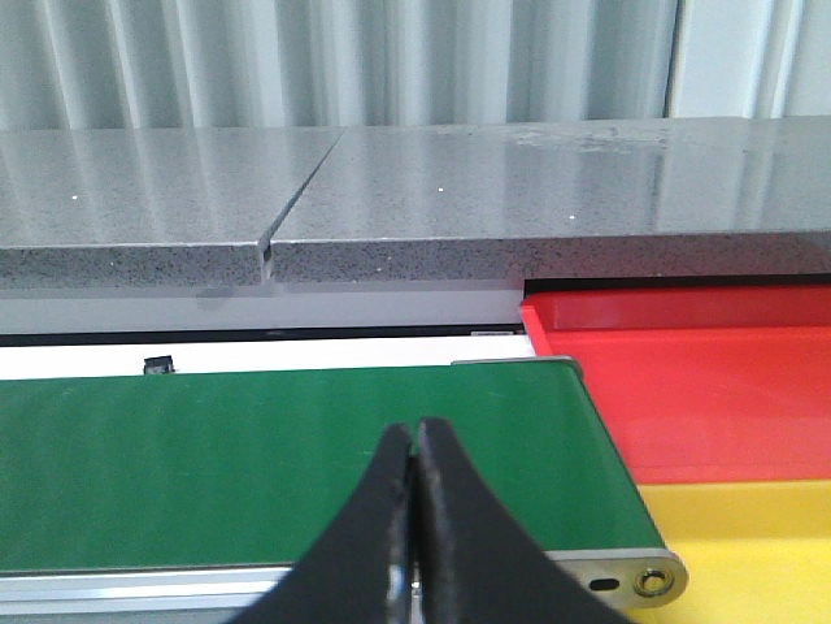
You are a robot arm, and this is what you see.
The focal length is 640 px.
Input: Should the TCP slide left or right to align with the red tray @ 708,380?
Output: right
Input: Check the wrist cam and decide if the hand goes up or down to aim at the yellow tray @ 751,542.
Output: down
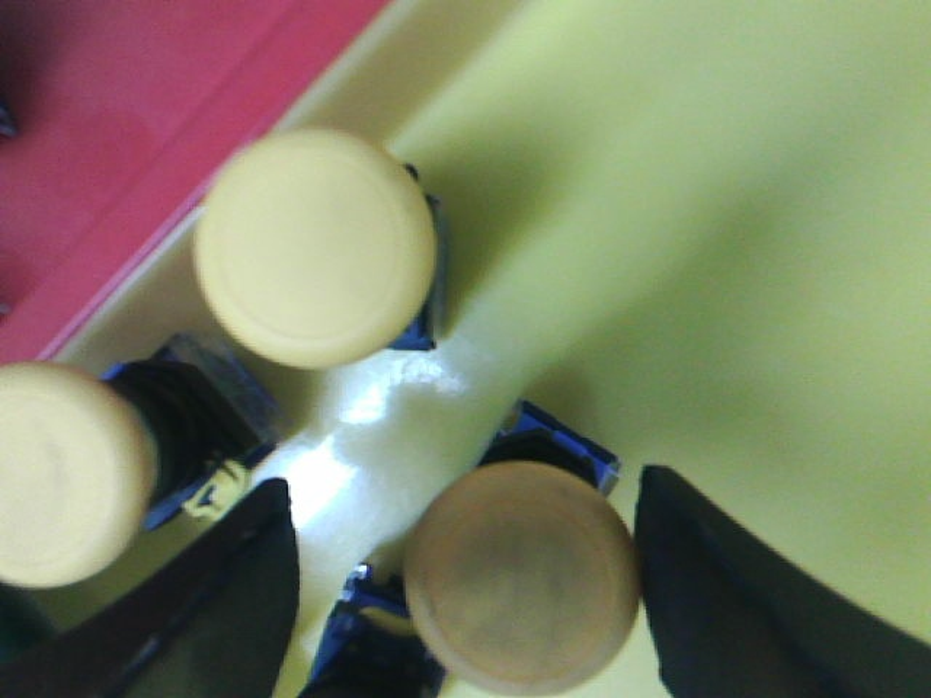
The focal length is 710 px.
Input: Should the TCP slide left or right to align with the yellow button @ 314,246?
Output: left
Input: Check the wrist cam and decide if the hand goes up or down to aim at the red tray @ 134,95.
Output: up
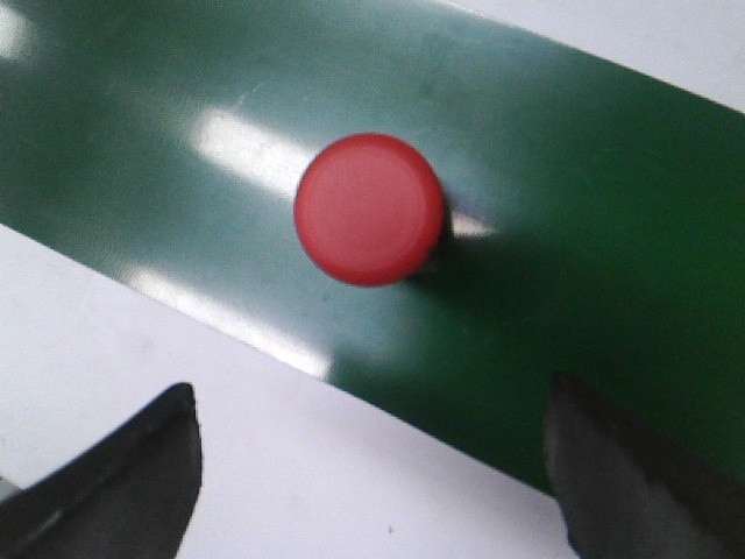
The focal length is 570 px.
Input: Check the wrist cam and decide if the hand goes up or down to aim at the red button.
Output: up
